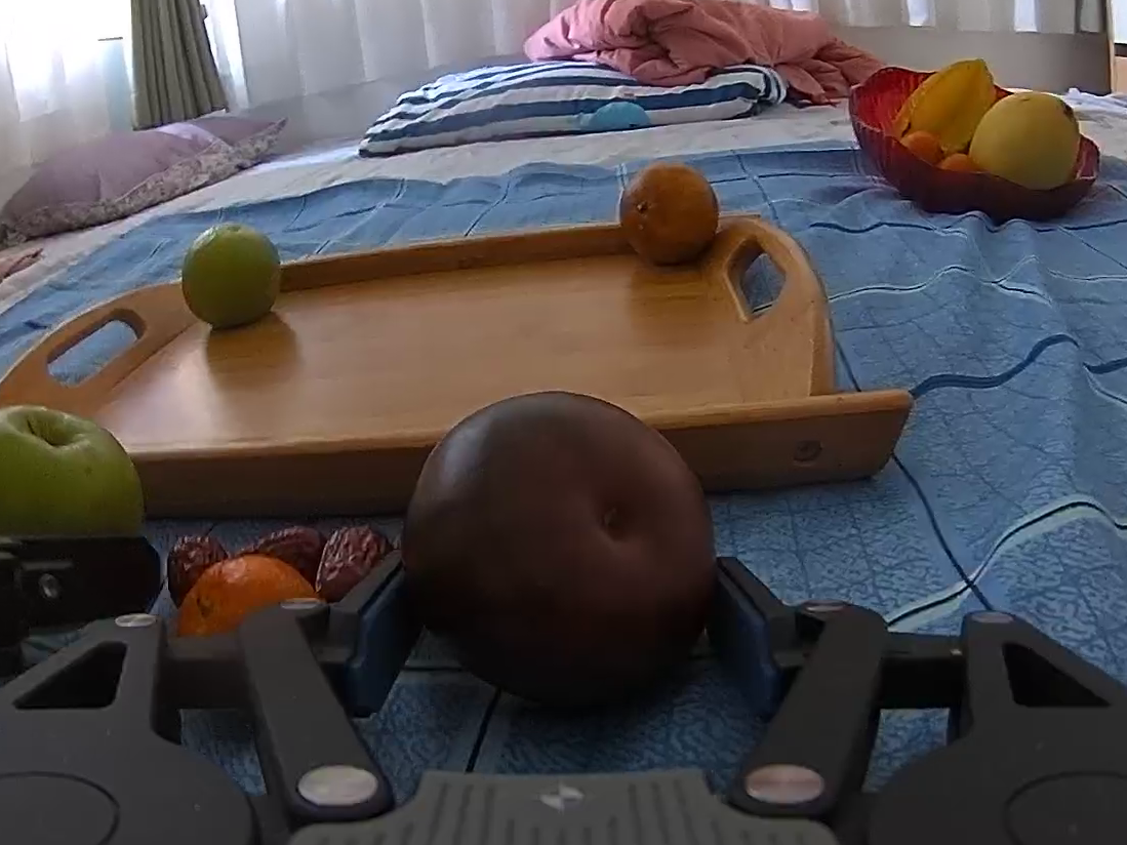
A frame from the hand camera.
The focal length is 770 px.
Which direction, as seen by the camera, would carry the green fruit seen at column 23, row 471 away from the dark fruit seen at column 559, row 550 rather than toward it: right or left?
Answer: Left
If one arm comes in from the left edge of the photo and another from the right, which arm is farther from the green fruit seen at column 23, row 471, right or left?
Answer: Right
